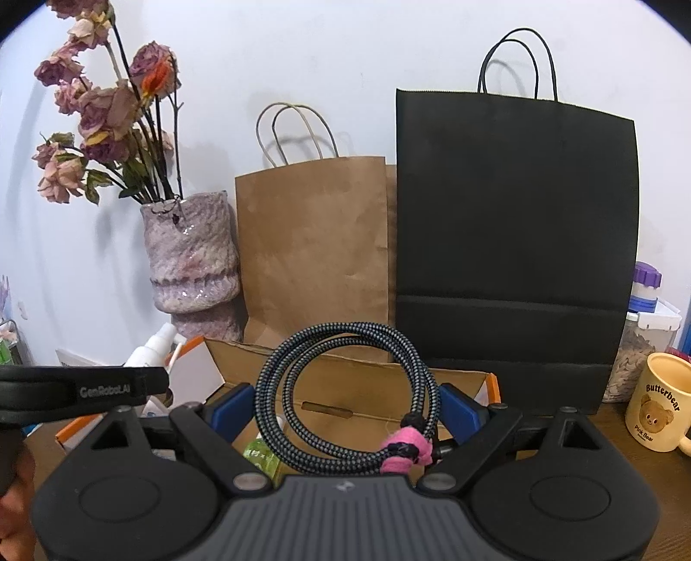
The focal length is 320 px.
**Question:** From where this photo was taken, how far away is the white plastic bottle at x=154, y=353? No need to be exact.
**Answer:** 205 millimetres.

